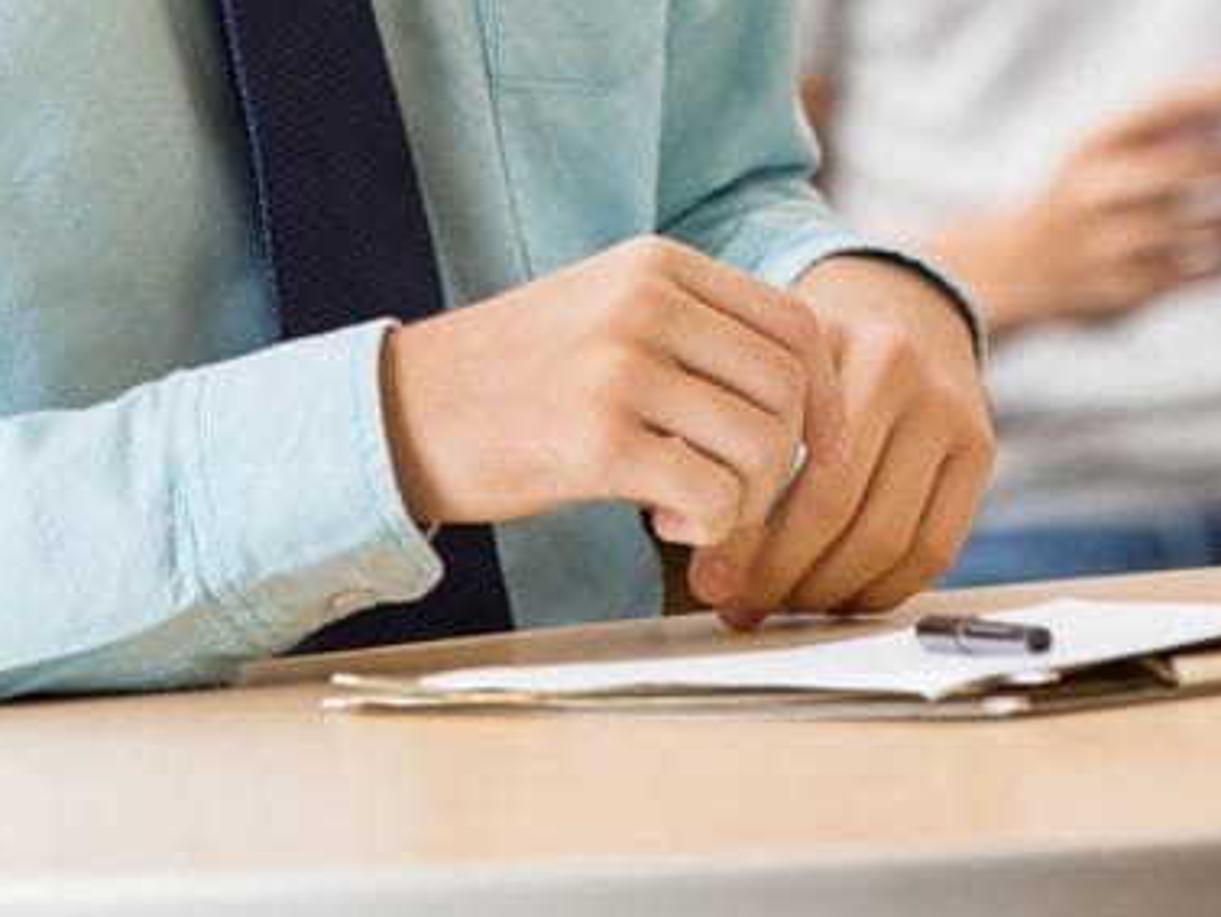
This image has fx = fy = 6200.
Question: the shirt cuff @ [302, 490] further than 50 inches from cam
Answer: Yes

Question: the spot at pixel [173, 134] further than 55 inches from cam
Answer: Yes

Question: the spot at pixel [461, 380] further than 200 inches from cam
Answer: No

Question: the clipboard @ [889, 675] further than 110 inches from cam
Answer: No

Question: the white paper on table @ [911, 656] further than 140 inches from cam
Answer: No

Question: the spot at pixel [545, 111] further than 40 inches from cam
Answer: Yes

